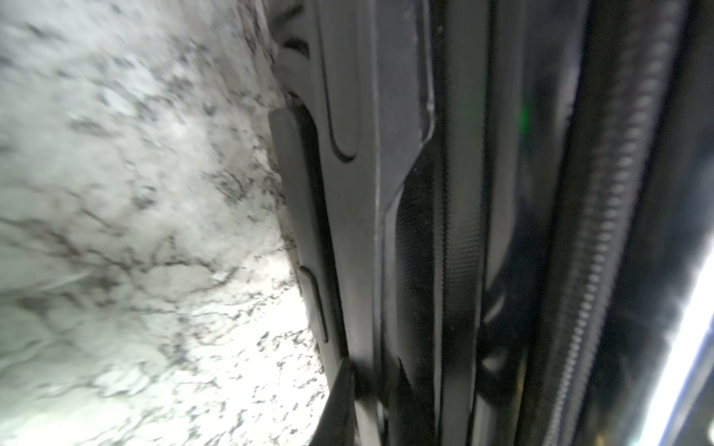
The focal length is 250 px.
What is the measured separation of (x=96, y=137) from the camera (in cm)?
7.4

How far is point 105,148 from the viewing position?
0.075 m

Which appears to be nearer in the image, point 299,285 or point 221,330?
point 221,330

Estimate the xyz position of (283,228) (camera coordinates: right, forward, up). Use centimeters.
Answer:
(-4.1, 12.8, -0.1)

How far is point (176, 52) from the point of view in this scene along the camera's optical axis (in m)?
0.085

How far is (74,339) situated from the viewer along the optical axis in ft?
0.251

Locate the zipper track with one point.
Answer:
(594, 232)

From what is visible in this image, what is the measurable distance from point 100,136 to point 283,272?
0.084 meters

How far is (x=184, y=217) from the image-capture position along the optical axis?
9.4 cm

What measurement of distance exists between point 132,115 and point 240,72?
41 mm

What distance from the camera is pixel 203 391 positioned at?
11.0 centimetres

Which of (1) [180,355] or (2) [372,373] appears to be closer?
(2) [372,373]

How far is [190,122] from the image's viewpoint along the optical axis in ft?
0.297

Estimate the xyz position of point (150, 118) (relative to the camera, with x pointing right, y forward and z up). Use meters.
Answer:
(-0.071, 0.082, 0.034)

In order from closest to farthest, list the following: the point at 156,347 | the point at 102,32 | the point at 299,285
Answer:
the point at 102,32, the point at 156,347, the point at 299,285

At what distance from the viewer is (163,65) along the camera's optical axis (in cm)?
8.2

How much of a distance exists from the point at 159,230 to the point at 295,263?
6.3 centimetres

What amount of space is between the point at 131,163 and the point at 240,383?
0.102 meters
